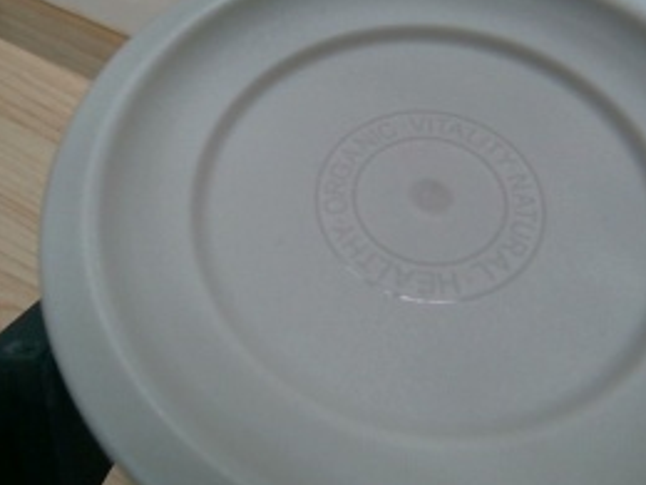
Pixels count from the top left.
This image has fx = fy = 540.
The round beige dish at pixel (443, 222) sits 78 mm from the camera.
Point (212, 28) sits 86 mm from the camera.
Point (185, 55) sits 85 mm from the camera.
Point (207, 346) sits 67 mm from the camera.
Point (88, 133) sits 77 mm from the camera.
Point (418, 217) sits 79 mm from the camera.
